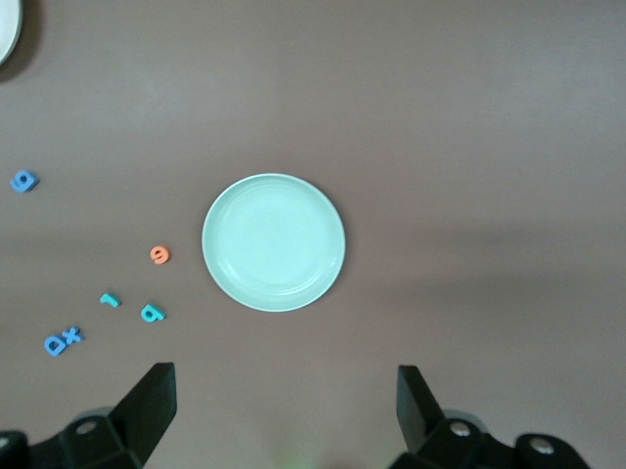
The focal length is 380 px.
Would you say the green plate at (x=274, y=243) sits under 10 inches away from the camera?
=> No
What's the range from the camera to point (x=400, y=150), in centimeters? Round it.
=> Around 52 centimeters.
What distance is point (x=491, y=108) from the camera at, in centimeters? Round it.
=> The camera is 50 centimeters from point (x=491, y=108).
